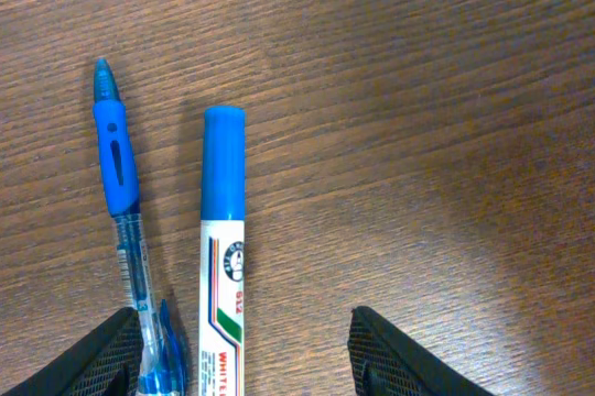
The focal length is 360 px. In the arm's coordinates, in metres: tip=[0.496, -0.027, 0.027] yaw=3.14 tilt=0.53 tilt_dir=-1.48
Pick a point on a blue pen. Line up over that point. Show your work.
Blue pen: pixel (162, 373)
Going straight down, the gripper lands at: (252, 297)
Offset right in the image ≈ -0.031 m
Offset up in the image ≈ -0.024 m
Image right, in the arm's axes = (cos(yaw), sin(yaw)) = (cos(3.14), sin(3.14)) = (-1.000, 0.002)
Image up, in the arm's axes = (-sin(yaw), cos(yaw)) = (-0.002, -1.000)
Move = offset right × image right + offset up × image up = -0.031 × (-1.000, 0.002) + (-0.024) × (-0.002, -1.000) = (0.031, 0.024) m
Goal = tip + move = (0.496, -0.027) + (0.031, 0.024) = (0.527, -0.003) m
Length of the move = √(0.031² + 0.024²) = 0.039 m
Already lined up (within 0.02 m)? 0.039 ≥ 0.02, so no
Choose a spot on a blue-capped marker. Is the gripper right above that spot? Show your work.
Blue-capped marker: pixel (220, 356)
Going straight down, the gripper lands at: (252, 297)
Offset right in the image ≈ -0.010 m
Offset up in the image ≈ -0.016 m
Image right, in the arm's axes = (cos(yaw), sin(yaw)) = (cos(3.14), sin(3.14)) = (-1.000, 0.002)
Image up, in the arm's axes = (-sin(yaw), cos(yaw)) = (-0.002, -1.000)
Move = offset right × image right + offset up × image up = -0.010 × (-1.000, 0.002) + (-0.016) × (-0.002, -1.000) = (0.010, 0.016) m
Goal = tip + move = (0.496, -0.027) + (0.010, 0.016) = (0.506, -0.011) m
Length of the move = √(0.010² + 0.016²) = 0.019 m
Lined up (within 0.02 m)? 0.019 < 0.02, so yes
